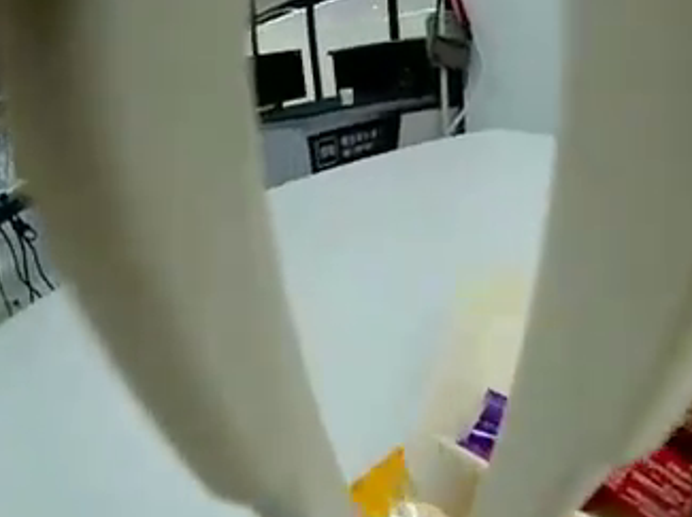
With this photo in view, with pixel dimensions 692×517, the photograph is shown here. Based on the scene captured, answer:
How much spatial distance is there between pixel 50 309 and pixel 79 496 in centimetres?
30.6

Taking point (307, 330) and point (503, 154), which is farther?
point (503, 154)

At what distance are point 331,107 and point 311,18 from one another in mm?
2231

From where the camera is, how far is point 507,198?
0.464 meters

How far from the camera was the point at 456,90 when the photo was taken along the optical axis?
2.407 metres

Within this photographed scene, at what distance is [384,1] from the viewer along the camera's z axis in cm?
324.5

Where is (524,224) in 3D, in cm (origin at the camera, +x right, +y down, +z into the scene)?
(16.0, -3.5, 38.7)

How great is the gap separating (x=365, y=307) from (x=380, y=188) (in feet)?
0.976

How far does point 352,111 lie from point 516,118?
0.880 meters

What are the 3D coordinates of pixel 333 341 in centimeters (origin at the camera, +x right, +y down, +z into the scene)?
(-0.8, 4.8, 25.7)

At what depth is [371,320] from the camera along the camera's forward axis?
0.272 meters

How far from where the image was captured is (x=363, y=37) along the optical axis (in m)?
3.507

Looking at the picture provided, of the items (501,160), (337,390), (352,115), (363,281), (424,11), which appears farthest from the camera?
(424,11)

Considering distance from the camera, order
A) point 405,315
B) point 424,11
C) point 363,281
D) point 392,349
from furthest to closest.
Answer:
point 424,11 > point 363,281 > point 405,315 > point 392,349

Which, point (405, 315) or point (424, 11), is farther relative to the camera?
point (424, 11)

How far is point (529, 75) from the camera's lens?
208.5cm

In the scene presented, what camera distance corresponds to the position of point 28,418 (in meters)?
0.236

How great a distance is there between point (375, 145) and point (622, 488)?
2197 mm

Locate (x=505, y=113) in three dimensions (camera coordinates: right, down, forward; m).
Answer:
(0.829, -0.823, 2.267)

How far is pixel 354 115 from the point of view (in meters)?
2.101

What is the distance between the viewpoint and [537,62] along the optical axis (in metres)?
2.025

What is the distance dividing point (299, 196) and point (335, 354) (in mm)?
368

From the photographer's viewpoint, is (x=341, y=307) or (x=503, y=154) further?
(x=503, y=154)
